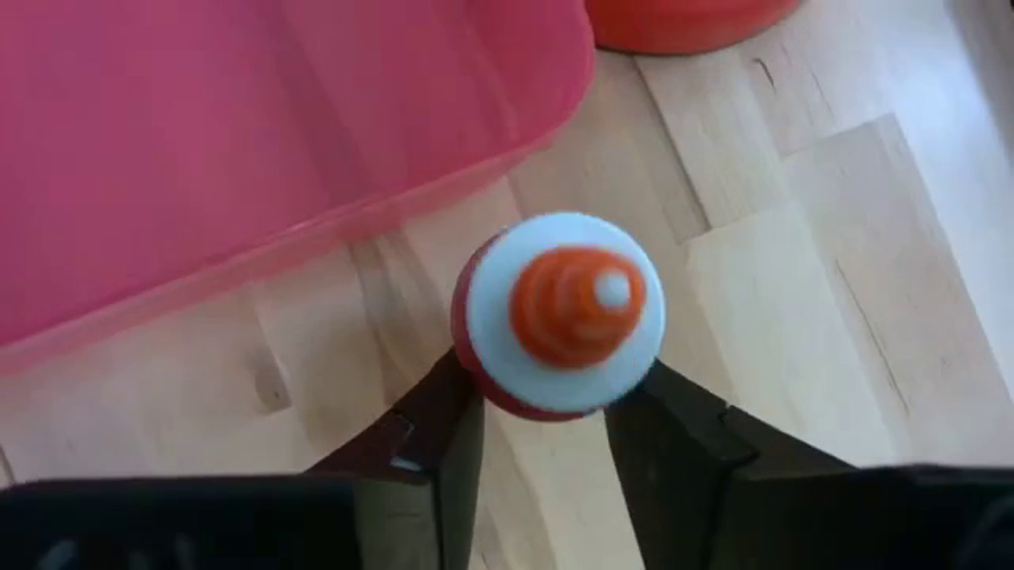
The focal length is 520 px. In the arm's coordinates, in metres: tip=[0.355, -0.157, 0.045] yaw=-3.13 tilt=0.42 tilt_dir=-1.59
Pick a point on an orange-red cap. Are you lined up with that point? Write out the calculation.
Orange-red cap: pixel (558, 314)
Where the gripper would land: (553, 371)
Offset right in the picture ≈ -0.004 m
Offset up in the picture ≈ 0.012 m
Picture right, in the arm's axes = (cos(yaw), sin(yaw)) = (cos(-3.13), sin(-3.13)) = (-1.000, -0.012)
Picture up, in the arm's axes = (-sin(yaw), cos(yaw)) = (0.012, -1.000)
Move = offset right × picture right + offset up × picture up = -0.004 × (-1.000, -0.012) + 0.012 × (0.012, -1.000) = (0.004, -0.012) m
New position = tip + move = (0.355, -0.157) + (0.004, -0.012) = (0.359, -0.169) m
Length of the move = √(0.004² + (-0.012)²) = 0.013 m
Lined up (within 0.02 m)? 0.013 < 0.02, so yes
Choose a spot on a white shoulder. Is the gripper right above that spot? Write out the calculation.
White shoulder: pixel (501, 338)
Where the gripper would land: (553, 371)
Offset right in the picture ≈ -0.012 m
Offset up in the picture ≈ 0.009 m
Picture right, in the arm's axes = (cos(yaw), sin(yaw)) = (cos(-3.13), sin(-3.13)) = (-1.000, -0.012)
Picture up, in the arm's axes = (-sin(yaw), cos(yaw)) = (0.012, -1.000)
Move = offset right × picture right + offset up × picture up = -0.012 × (-1.000, -0.012) + 0.009 × (0.012, -1.000) = (0.012, -0.009) m
New position = tip + move = (0.355, -0.157) + (0.012, -0.009) = (0.367, -0.166) m
Length of the move = √(0.012² + (-0.009)²) = 0.015 m
Lined up (within 0.02 m)? 0.015 < 0.02, so yes
